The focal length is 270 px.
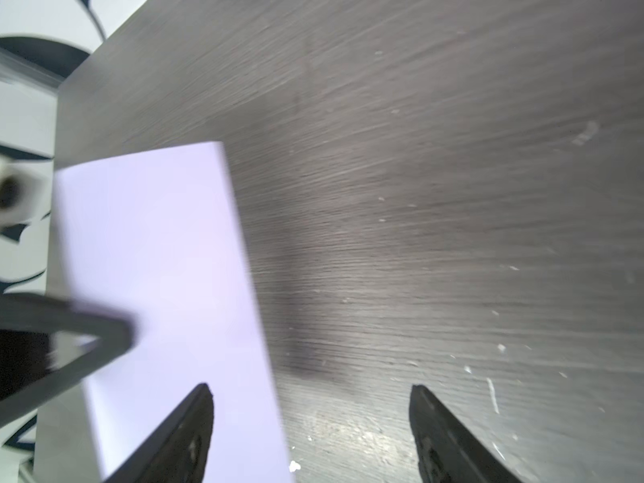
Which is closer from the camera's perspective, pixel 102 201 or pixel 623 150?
pixel 623 150

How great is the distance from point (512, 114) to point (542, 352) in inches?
4.78

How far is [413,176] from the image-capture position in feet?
0.59

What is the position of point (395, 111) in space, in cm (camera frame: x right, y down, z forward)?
(5.1, -8.4, 19.0)

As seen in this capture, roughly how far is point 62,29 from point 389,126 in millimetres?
641

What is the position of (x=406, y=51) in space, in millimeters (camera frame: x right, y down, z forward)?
(58, -123, 190)

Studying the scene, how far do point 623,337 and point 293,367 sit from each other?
19.1cm

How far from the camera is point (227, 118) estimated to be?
27.7 centimetres

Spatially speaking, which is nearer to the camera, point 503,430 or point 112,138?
point 503,430

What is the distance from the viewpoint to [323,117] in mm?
220

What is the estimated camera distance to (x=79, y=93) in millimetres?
486

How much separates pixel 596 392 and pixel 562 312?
0.04 m

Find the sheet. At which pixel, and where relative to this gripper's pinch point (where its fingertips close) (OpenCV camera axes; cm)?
(159, 272), offset (-10.0, -3.3, 7.7)

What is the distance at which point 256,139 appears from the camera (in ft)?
0.83

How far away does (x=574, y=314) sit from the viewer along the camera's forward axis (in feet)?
0.45

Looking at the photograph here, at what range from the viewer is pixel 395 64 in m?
0.19

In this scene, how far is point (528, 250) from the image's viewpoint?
149 millimetres

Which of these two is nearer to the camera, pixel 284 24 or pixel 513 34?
pixel 513 34
